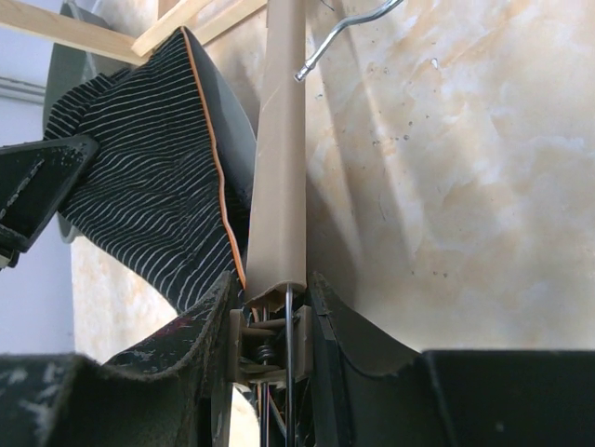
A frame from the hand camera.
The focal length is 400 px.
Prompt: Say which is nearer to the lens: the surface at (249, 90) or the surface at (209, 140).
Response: The surface at (209, 140)

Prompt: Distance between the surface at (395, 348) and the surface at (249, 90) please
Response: 292 mm

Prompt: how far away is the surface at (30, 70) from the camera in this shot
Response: 812 mm

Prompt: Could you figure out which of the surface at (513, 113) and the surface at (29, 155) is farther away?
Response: The surface at (29, 155)

